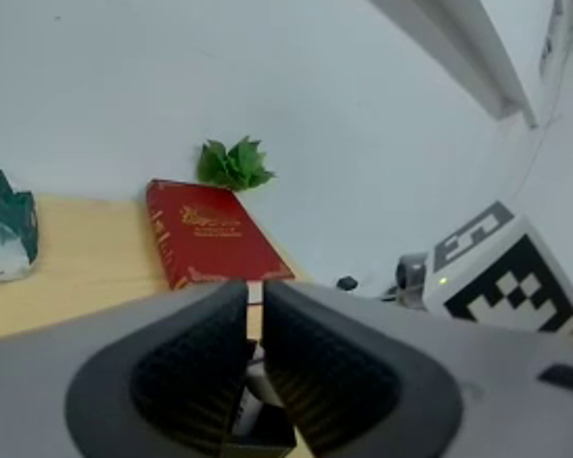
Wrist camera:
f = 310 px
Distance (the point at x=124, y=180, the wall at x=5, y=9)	35cm
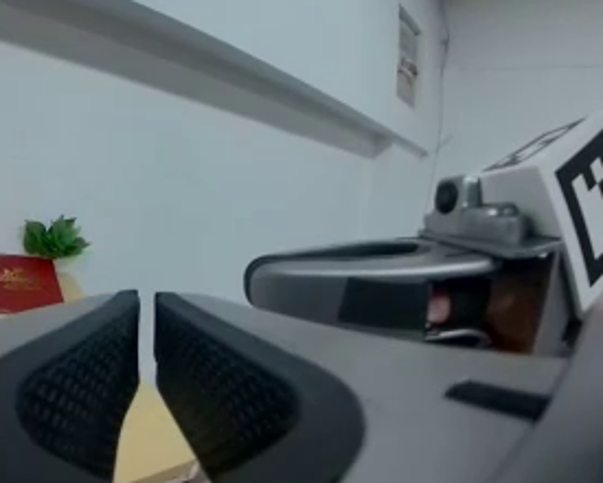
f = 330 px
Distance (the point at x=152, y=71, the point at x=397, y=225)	210cm
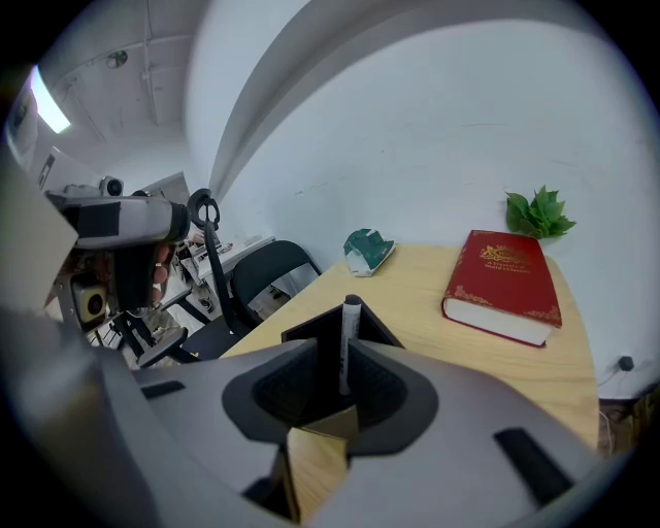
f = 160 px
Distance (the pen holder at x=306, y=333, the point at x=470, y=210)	47cm
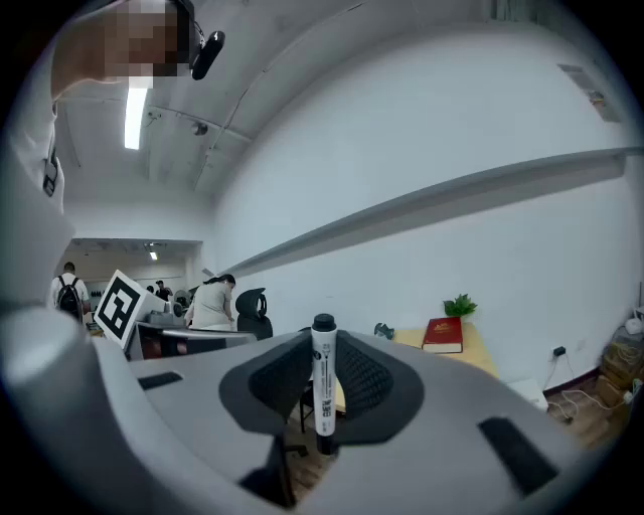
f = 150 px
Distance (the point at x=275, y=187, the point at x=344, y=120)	83cm
